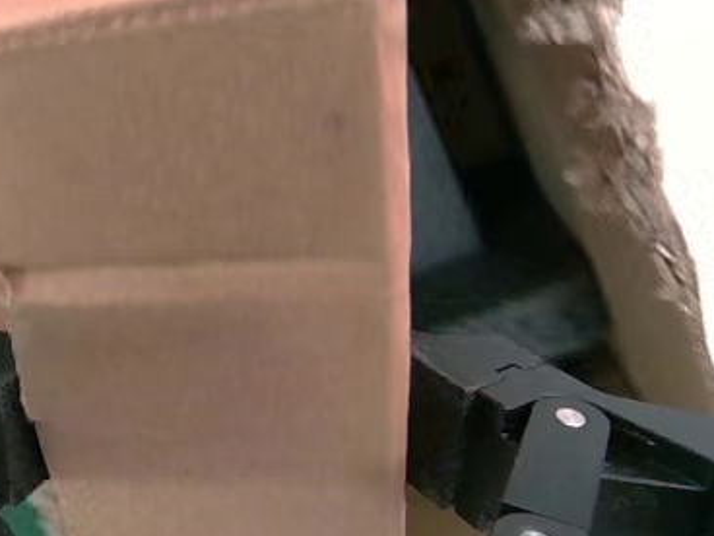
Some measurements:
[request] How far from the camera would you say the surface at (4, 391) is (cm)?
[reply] 12
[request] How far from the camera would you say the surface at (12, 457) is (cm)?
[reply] 13
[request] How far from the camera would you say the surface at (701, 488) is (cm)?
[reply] 12
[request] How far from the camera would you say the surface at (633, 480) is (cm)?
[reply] 12
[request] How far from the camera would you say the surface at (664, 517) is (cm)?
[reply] 12
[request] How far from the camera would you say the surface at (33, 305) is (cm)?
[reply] 12
